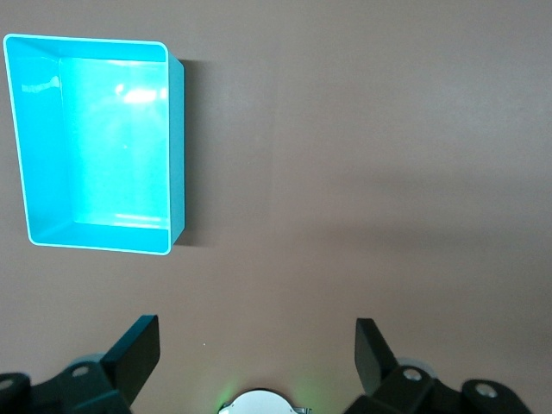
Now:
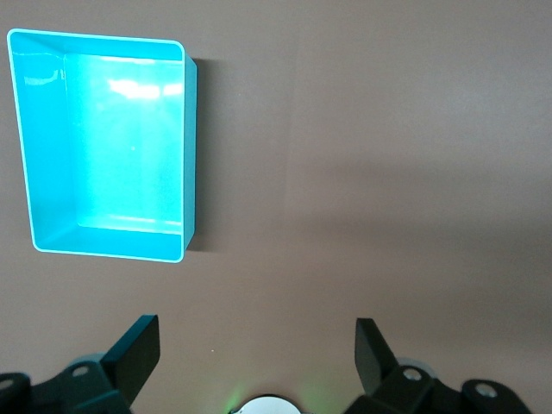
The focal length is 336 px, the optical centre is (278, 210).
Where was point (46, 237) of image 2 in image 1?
[41, 232]
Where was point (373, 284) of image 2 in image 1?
[359, 277]
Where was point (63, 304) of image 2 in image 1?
[60, 299]
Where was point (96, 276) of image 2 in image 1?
[91, 271]
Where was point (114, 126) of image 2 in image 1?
[106, 126]
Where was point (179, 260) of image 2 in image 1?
[167, 252]
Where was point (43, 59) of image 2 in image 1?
[38, 62]
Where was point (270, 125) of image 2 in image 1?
[255, 122]
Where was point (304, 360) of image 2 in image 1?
[293, 353]
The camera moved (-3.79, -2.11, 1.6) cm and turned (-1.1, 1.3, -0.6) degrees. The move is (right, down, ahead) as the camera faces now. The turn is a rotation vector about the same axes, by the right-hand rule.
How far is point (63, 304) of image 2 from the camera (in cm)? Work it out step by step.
Same point in image 1: (60, 299)
Lens distortion: small
Corrected for the turn = (60, 299) rotated by (1.1, -1.3, 0.6) degrees = (49, 291)
Disparity in x = 49 - 63 = -14 px
Pixels from centre = 49 - 278 = -229 px
Depth = (focal length × move right - pixels from centre × move ahead) / disparity = (336 × (-3.79) - (-229) × 1.6) / (-14) = (-1273.44 - (-366.4)) / (-14) = -907.04 / (-14) = 64.8 cm
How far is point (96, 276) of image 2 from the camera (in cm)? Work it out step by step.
Same point in image 1: (91, 271)
Lens distortion: small
Corrected for the turn = (91, 271) rotated by (1.1, -1.3, 0.6) degrees = (81, 263)
Disparity in x = 81 - 96 = -15 px
Pixels from centre = 81 - 278 = -197 px
Depth = (focal length × move right - pixels from centre × move ahead) / disparity = (336 × (-3.79) - (-197) × 1.6) / (-15) = (-1273.44 - (-315.2)) / (-15) = -958.24 / (-15) = 63.9 cm
